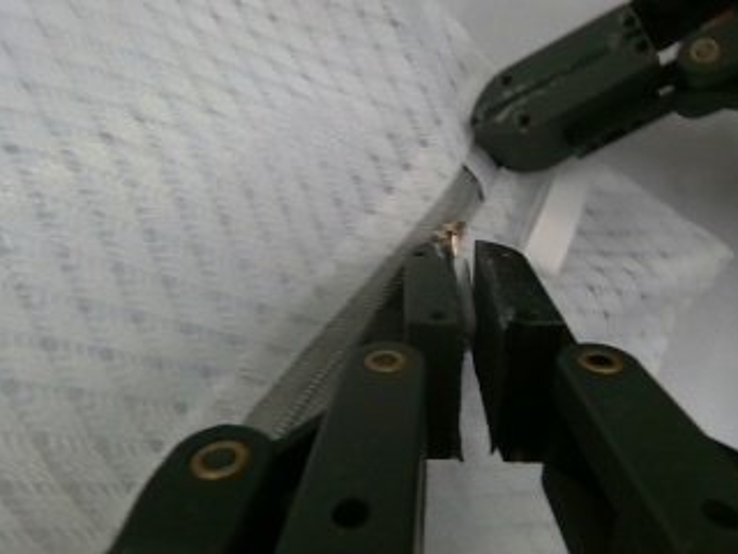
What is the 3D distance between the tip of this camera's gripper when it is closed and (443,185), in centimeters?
2.6

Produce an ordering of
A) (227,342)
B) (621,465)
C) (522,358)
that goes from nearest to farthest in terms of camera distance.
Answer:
1. (621,465)
2. (522,358)
3. (227,342)

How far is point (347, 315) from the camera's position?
0.093 meters

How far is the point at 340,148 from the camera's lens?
0.366 feet

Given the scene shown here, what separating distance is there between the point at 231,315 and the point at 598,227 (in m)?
0.103

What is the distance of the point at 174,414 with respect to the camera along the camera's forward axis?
0.087m

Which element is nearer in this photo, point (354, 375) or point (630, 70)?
point (354, 375)

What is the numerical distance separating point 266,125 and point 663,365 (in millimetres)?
126

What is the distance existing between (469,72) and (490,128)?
2.5 cm

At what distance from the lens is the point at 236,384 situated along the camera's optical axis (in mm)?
87

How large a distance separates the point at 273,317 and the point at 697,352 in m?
0.133

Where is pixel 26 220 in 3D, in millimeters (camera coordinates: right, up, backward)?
(-55, 9, -84)

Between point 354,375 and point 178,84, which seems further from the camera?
point 178,84

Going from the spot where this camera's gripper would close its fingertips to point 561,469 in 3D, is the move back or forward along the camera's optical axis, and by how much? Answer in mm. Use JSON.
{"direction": "back", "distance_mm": 40}

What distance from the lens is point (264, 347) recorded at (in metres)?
0.096

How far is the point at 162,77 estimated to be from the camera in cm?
9.9

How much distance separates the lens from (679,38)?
0.109 metres

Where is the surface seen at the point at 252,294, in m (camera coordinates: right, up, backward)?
(-0.022, -0.003, -0.096)

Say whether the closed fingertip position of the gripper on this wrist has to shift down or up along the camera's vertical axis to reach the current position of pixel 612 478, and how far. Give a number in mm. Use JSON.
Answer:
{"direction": "down", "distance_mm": 20}

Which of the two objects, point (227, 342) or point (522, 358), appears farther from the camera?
point (227, 342)

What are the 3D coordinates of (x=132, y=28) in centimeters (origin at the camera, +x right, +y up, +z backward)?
(-4.5, 4.7, -9.9)

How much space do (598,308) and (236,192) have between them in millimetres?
96

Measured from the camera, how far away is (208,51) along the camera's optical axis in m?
0.104

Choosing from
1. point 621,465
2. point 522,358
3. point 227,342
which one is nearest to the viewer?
point 621,465

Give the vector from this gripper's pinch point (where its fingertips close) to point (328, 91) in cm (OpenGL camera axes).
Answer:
(-2.8, 4.4, -0.4)

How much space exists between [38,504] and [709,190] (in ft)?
0.673

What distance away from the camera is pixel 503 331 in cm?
7.3
